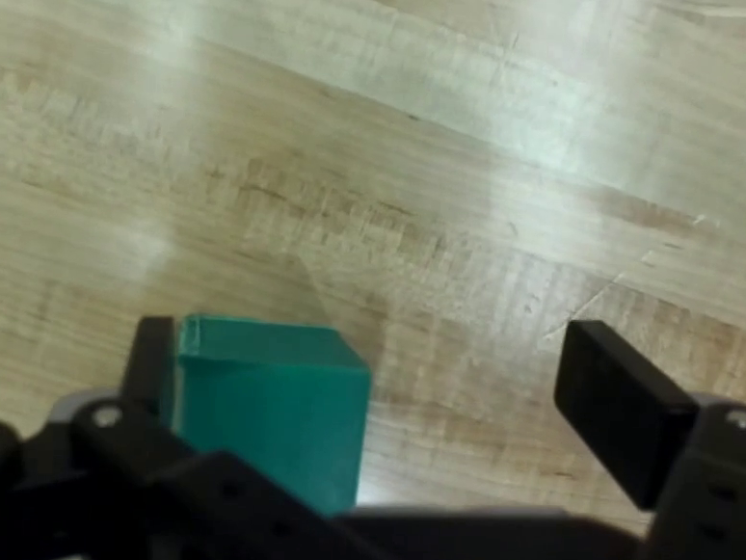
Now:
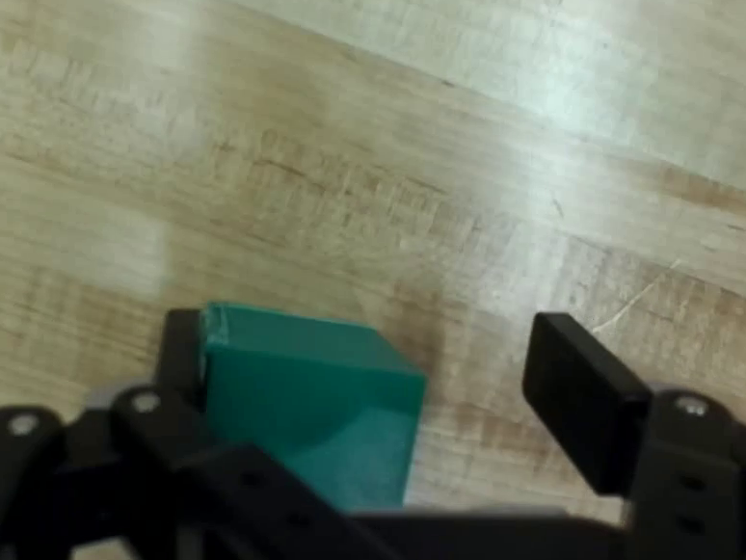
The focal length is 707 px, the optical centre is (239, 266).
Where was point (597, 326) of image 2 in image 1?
[548, 333]
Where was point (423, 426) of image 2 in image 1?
[390, 422]
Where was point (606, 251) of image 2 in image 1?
[556, 266]
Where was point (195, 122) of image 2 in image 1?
[189, 153]
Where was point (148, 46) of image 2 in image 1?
[147, 85]
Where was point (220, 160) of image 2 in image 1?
[211, 186]
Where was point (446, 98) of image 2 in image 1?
[412, 131]
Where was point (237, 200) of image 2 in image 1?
[226, 222]
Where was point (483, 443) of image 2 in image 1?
[446, 438]
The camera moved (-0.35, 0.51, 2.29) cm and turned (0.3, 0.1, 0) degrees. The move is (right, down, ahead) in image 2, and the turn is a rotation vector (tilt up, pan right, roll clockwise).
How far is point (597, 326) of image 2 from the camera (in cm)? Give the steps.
Same point in image 1: (548, 333)
Lens distortion: small
With the camera's turn undone = (548, 333) rotated by (-0.3, -0.1, 0) degrees = (547, 337)
Parallax in x = 547 − 597 = -50 px
Pixels from centre = 547 − 239 = 308 px
Depth = (focal length × move right − pixels from centre × move ahead) ÷ parallax = (707 × (-0.35) − 308 × 2.29) ÷ (-50) = (-247.45 − 705.32) ÷ (-50) = -952.77 ÷ (-50) = 19.1 cm
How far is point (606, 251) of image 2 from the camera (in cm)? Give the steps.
Same point in image 1: (556, 266)
Lens distortion: small
With the camera's turn undone = (556, 266) rotated by (-0.3, -0.1, 0) degrees = (555, 270)
Parallax in x = 555 − 606 = -51 px
Pixels from centre = 555 − 239 = 316 px
Depth = (focal length × move right − pixels from centre × move ahead) ÷ parallax = (707 × (-0.35) − 316 × 2.29) ÷ (-51) = (-247.45 − 723.64) ÷ (-51) = -971.09 ÷ (-51) = 19.0 cm
